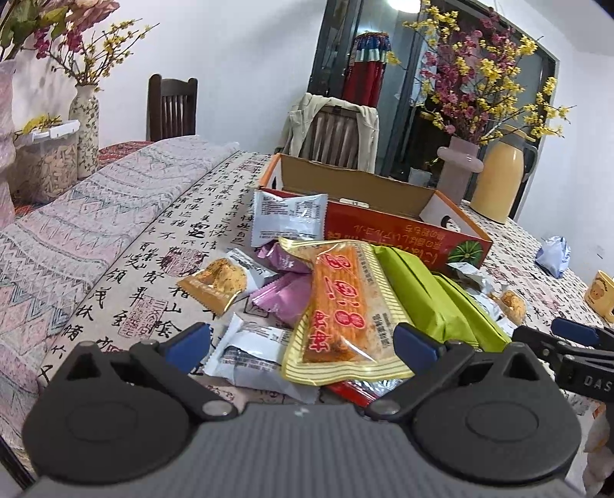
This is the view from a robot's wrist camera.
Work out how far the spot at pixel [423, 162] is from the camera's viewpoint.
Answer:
350.5 centimeters
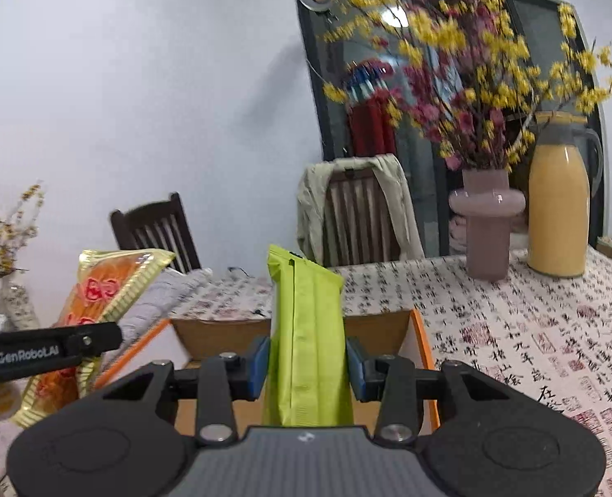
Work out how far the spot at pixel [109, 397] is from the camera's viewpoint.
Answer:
6.3 centimeters
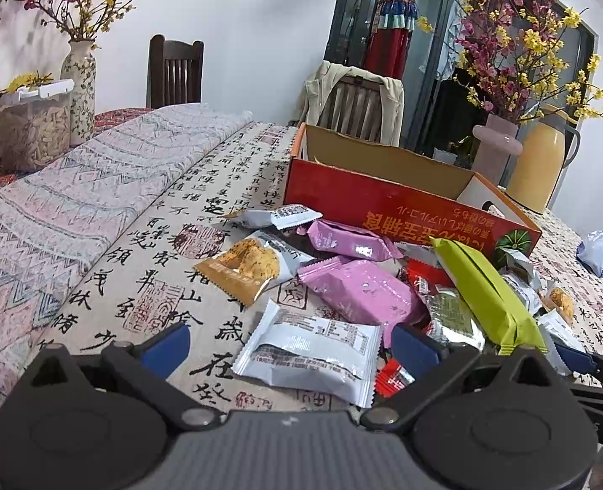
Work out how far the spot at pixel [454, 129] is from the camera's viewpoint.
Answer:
314.2 centimeters
